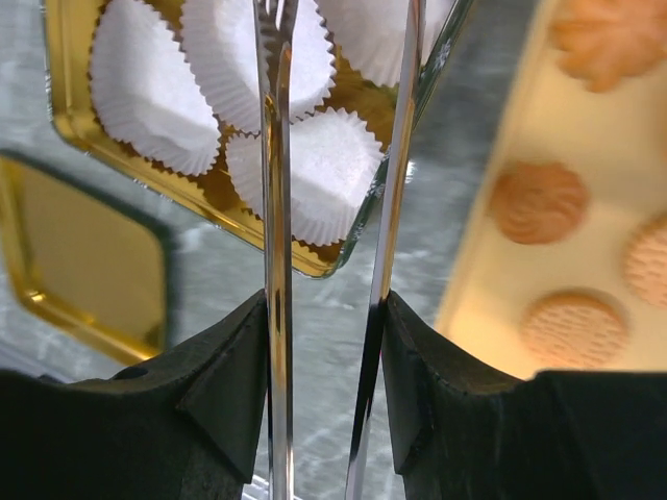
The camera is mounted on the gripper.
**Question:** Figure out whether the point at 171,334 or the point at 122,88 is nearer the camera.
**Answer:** The point at 122,88, by the look of it.

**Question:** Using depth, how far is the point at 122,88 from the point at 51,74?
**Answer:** Estimated: 46 millimeters.

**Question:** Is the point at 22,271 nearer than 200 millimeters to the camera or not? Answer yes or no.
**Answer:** no

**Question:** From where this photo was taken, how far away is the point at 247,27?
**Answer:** Close to 200 millimeters.

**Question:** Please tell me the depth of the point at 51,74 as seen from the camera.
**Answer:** The point at 51,74 sits about 244 millimeters away.

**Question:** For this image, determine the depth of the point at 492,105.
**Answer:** Approximately 185 millimeters.

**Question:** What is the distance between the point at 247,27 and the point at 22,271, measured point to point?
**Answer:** Somewhere around 345 millimeters.

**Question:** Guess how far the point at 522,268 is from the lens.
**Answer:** Roughly 213 millimeters from the viewpoint.

